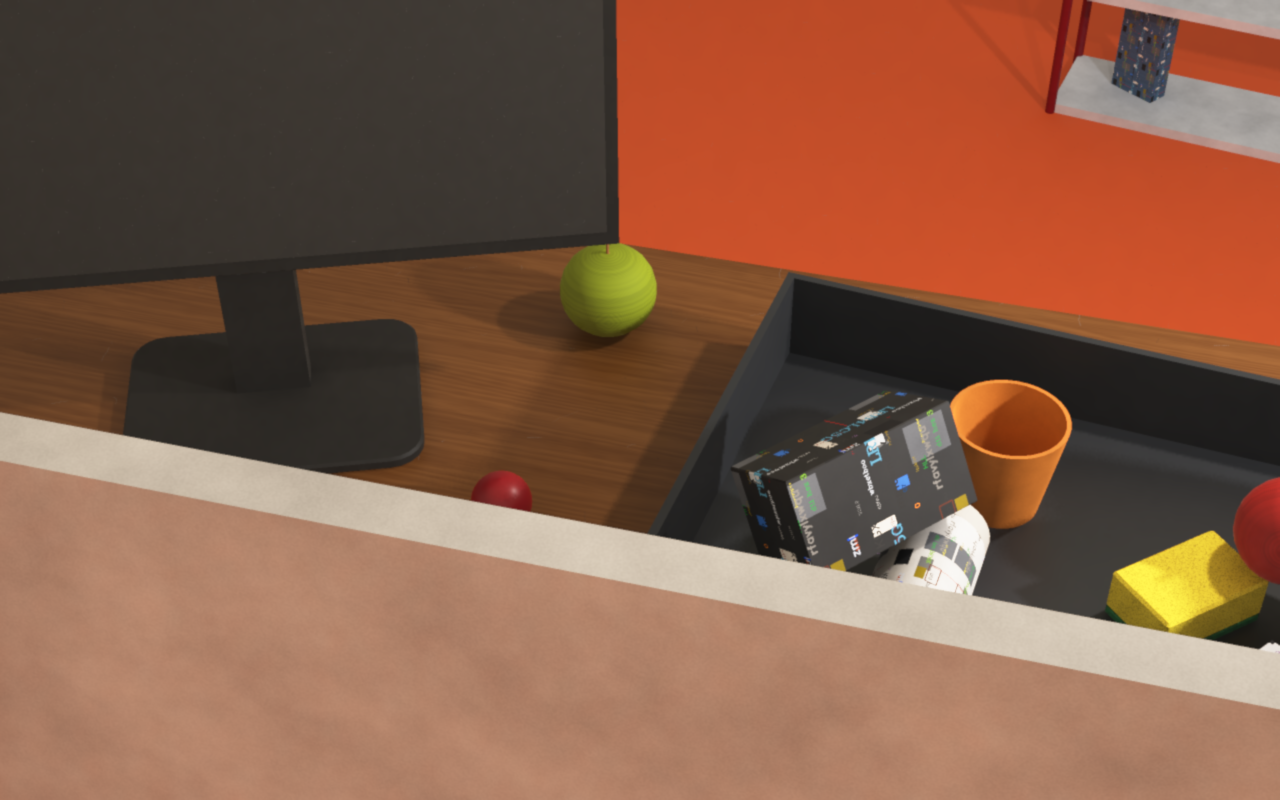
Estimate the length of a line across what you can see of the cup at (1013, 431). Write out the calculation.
Physical size ≈ 9.8 cm
Opposite edges: (1003, 380), (1032, 517)
Size in pixels = sqrt((1032 - 1003)^2 + (517 - 380)^2) = 140 px
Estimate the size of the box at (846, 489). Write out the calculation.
Physical size ≈ 14.5 cm
Opposite edges: (753, 536), (957, 435)
Size in pixels = sqrt((957 - 753)^2 + (536 - 435)^2) = 228 px
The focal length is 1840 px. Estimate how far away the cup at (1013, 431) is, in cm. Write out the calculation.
Distance from the camera = focal length * physical size / size in pixels = 1840 * 9.8 / 140 = 128.8 cm
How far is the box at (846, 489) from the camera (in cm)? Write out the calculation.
Distance from the camera = focal length * physical size / size in pixels = 1840 * 14.5 / 228 = 117.0 cm
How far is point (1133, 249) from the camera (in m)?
2.869
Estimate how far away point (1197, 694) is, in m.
0.483
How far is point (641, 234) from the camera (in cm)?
290.4
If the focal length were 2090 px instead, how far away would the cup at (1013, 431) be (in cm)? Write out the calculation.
Distance from the camera = focal length * physical size / size in pixels = 2090 * 9.8 / 140 = 146.3 cm
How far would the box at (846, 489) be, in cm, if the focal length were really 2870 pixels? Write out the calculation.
Distance from the camera = focal length * physical size / size in pixels = 2870 * 14.5 / 228 = 182.5 cm
